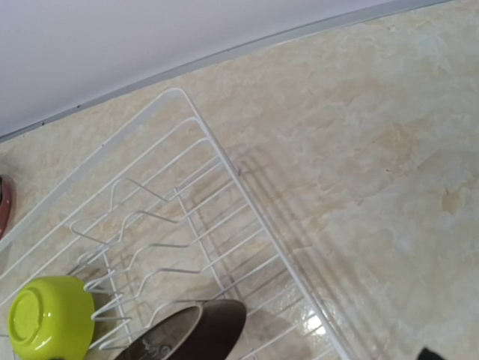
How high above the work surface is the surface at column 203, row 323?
It's 90mm up.
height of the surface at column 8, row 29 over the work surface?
Its height is 176mm.
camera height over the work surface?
It's 318mm up.
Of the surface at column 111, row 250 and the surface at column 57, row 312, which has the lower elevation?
The surface at column 111, row 250 is lower.
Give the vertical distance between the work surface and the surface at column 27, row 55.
Its height is 121mm.
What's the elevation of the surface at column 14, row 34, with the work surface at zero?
Its height is 163mm.
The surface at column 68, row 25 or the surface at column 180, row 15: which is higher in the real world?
It's the surface at column 68, row 25.
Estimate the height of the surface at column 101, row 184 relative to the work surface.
Its height is 0mm.
